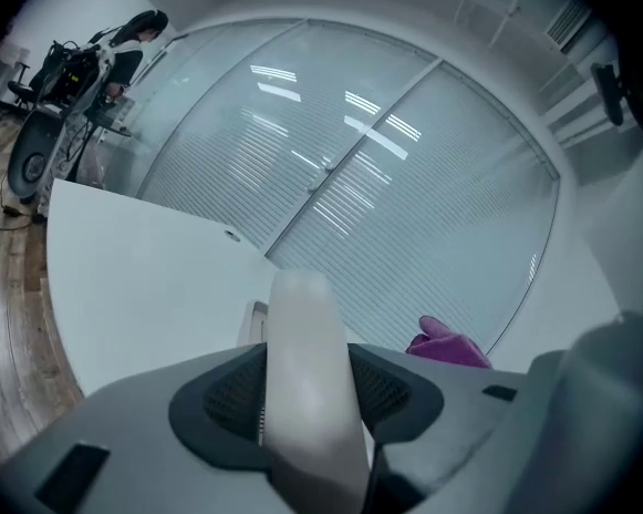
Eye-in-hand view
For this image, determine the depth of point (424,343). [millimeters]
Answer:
around 101mm
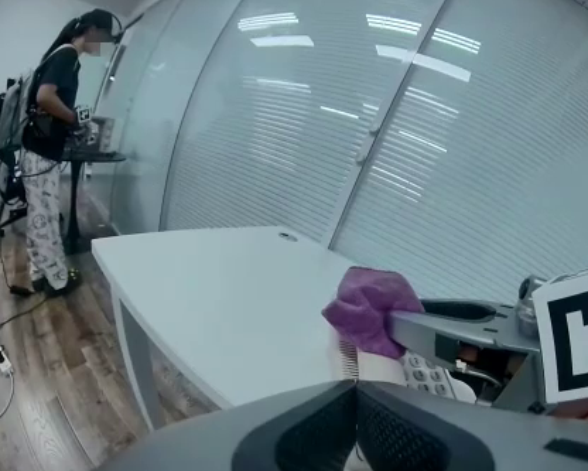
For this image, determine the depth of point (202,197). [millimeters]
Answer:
around 1119mm
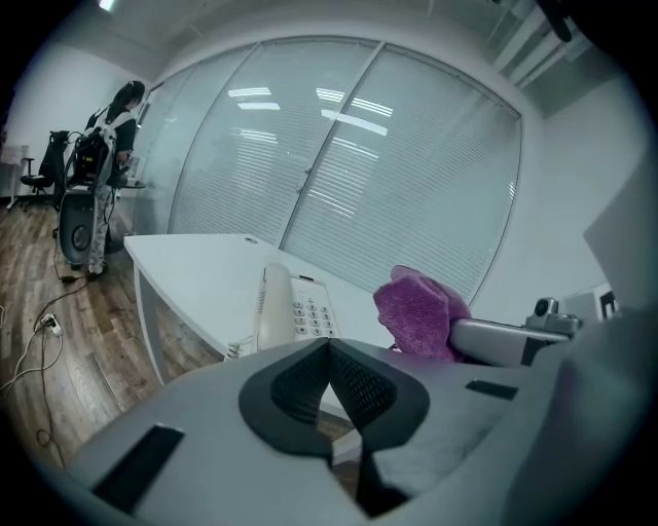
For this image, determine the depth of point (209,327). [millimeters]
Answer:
around 201mm
